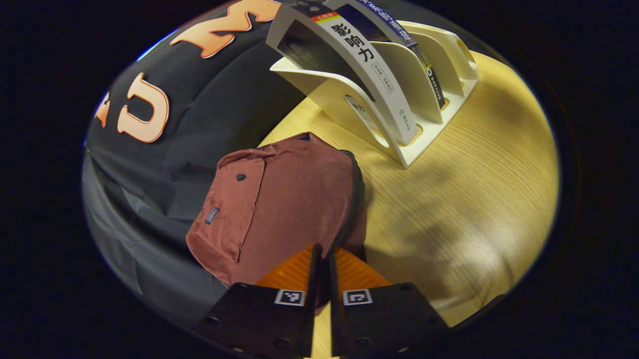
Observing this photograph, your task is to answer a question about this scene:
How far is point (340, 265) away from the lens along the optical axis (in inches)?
4.01

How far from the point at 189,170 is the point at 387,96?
725 mm

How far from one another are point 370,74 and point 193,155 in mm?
652

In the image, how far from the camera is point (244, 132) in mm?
545

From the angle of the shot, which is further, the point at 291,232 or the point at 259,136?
the point at 259,136

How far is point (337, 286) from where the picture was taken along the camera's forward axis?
7.6 cm

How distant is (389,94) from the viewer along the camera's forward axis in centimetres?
15.1

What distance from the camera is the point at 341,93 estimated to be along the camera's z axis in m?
0.141

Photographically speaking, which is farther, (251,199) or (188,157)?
(188,157)

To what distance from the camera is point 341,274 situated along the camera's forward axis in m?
0.090

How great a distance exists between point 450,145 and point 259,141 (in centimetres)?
63.4

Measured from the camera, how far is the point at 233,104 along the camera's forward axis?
1.433ft

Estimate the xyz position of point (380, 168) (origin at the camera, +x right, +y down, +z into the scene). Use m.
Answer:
(0.090, -0.023, 0.221)

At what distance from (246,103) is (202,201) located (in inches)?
18.69

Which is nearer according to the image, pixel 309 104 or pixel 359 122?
pixel 359 122

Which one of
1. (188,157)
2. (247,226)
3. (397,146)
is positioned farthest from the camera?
(188,157)

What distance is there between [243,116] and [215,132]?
0.124 meters

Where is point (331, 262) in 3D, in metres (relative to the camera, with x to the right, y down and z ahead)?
(0.009, 0.067, 0.105)

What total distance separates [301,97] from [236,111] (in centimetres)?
26.4

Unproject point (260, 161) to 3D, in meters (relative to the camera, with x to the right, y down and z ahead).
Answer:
(-0.115, -0.048, 0.299)

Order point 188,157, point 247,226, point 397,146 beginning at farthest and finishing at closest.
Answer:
point 188,157 → point 247,226 → point 397,146

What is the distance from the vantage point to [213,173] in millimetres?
587

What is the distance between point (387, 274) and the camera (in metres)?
0.148
